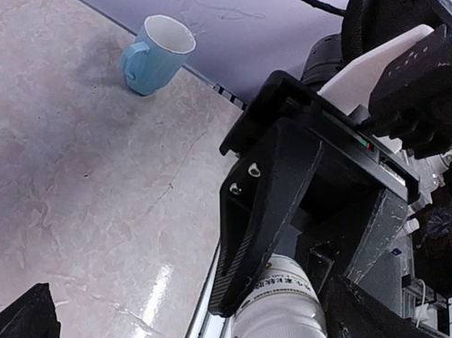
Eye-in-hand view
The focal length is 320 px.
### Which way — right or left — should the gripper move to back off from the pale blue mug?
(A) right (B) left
(A) right

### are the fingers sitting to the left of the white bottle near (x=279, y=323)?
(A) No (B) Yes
(B) Yes

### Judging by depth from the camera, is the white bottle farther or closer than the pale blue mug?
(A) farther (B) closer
(B) closer

